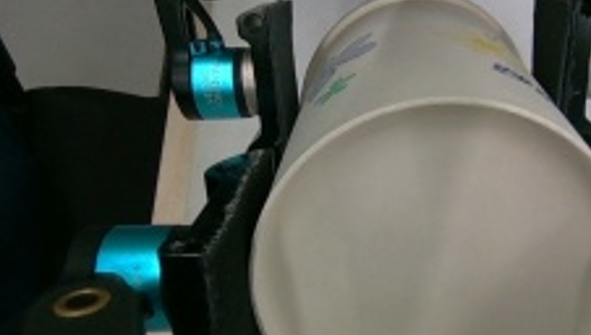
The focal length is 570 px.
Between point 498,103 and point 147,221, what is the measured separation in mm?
294

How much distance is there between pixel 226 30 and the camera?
0.264 m

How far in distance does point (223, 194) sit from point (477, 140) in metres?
0.040

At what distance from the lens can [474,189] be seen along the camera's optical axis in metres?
0.075

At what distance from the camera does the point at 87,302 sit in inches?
2.99

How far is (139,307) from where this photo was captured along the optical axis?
7.4 centimetres

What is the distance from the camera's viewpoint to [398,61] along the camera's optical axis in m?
0.088

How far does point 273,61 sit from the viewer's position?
0.117m

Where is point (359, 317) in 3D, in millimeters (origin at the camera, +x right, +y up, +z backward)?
(10, -23, -84)

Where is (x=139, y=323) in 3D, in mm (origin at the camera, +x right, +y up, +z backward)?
(-18, -19, -71)

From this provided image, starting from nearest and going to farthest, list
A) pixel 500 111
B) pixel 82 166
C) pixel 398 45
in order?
pixel 500 111
pixel 398 45
pixel 82 166

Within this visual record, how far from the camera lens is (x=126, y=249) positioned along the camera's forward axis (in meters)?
0.087

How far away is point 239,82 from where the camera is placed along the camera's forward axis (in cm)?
12.2

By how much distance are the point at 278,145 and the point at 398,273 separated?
0.168ft

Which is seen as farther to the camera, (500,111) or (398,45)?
(398,45)

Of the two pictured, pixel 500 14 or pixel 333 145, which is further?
pixel 500 14

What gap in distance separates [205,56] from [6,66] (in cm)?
44.5

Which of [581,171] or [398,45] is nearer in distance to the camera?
[581,171]

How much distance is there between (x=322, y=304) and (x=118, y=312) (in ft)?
0.093

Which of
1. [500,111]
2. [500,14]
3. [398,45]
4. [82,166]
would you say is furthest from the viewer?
[82,166]

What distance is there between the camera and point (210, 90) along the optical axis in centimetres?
12.3

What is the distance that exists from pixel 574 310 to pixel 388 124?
40 mm

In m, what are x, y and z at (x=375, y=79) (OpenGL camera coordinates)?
(0.012, 0.013, -0.085)
